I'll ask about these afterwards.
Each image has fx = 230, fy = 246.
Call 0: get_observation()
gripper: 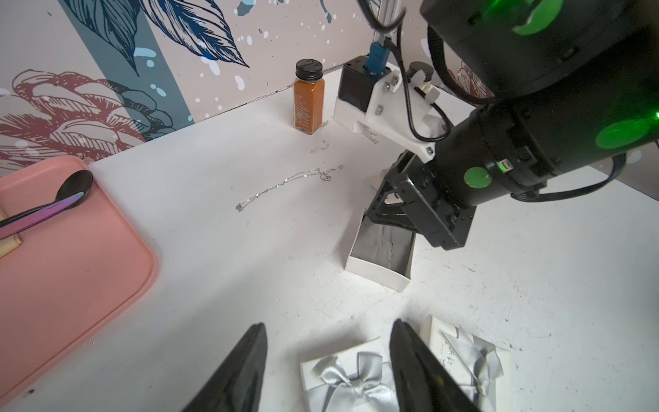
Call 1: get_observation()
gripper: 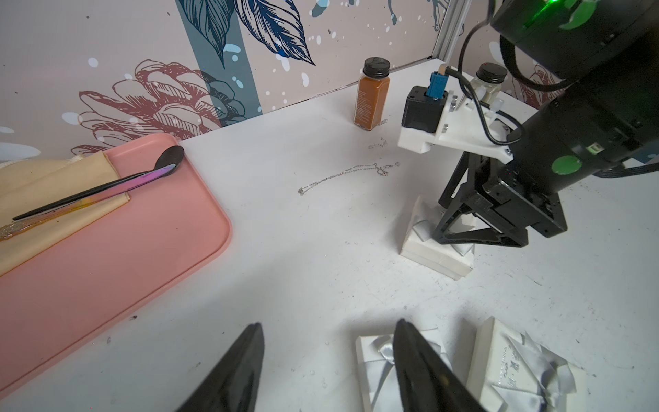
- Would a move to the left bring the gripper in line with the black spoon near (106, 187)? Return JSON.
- {"answer": true}
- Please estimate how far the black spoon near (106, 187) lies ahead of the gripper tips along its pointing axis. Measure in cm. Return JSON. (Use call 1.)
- {"answer_cm": 23.6}
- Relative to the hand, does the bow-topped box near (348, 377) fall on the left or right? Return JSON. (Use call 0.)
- {"answer": "right"}
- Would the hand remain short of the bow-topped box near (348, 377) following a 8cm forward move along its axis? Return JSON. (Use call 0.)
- {"answer": false}
